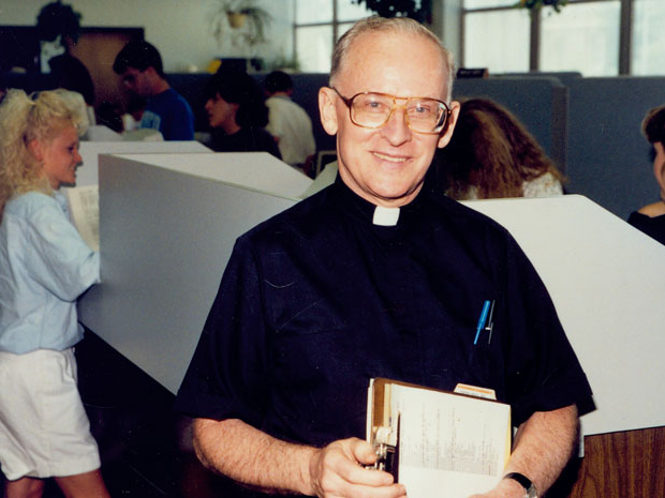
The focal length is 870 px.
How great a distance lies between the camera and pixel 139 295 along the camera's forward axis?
206 cm

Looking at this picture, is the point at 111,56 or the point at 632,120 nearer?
the point at 632,120

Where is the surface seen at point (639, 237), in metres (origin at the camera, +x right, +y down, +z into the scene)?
(0.51, -0.02, 1.45)

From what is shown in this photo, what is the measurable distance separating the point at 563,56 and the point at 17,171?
7294 millimetres

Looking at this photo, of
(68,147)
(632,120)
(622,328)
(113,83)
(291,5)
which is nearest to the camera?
(622,328)

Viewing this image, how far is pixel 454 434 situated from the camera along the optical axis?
96 cm

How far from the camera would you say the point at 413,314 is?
109cm

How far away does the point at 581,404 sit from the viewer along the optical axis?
4.37 ft

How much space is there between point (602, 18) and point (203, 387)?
7843 millimetres

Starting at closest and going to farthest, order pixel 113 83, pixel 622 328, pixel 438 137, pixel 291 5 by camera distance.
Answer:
pixel 438 137
pixel 622 328
pixel 113 83
pixel 291 5

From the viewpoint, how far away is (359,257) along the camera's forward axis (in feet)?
3.66

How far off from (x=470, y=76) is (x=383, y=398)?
3.70 m

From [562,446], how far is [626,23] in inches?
293

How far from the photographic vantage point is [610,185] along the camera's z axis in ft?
12.1

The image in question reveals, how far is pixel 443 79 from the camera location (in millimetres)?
1058

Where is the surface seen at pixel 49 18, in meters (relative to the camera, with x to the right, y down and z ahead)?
(-2.91, -2.37, 8.97)

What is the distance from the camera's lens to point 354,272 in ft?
3.61

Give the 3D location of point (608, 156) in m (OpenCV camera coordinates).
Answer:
(1.17, -0.39, 3.68)

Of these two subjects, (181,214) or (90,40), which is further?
(90,40)

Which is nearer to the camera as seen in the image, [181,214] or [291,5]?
[181,214]

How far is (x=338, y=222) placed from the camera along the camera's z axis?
1135 mm

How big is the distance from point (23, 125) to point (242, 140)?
4.24 ft

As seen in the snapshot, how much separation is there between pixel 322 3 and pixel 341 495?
37.5 ft
